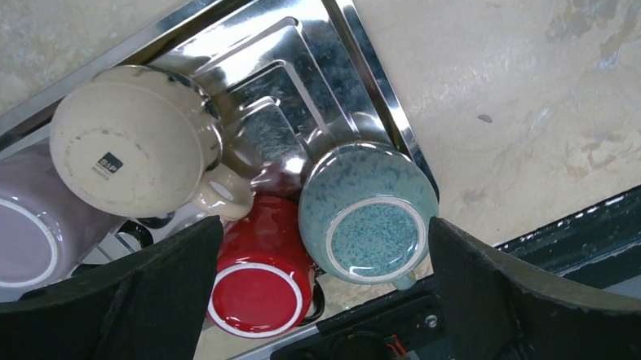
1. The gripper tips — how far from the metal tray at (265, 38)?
6.9 in.
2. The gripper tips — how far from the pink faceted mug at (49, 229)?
7.5 in.
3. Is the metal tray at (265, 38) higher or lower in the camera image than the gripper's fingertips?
Higher.
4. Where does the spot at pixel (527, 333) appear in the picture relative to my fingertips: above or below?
Below.
